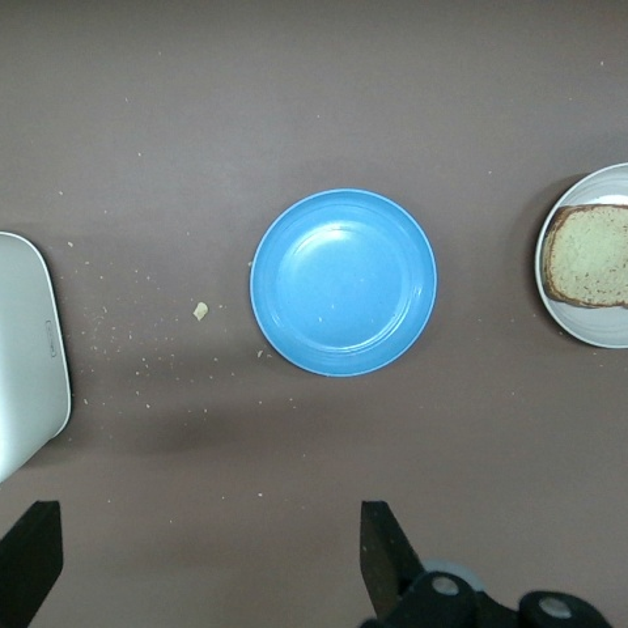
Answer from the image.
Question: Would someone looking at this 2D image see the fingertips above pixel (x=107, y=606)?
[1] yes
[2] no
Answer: [1]

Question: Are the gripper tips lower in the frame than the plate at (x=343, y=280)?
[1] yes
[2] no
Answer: [1]

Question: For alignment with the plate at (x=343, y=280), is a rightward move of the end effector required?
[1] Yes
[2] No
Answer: [1]

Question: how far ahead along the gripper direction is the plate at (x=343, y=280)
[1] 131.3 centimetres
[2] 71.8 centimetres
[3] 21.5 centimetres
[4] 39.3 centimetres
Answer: [4]

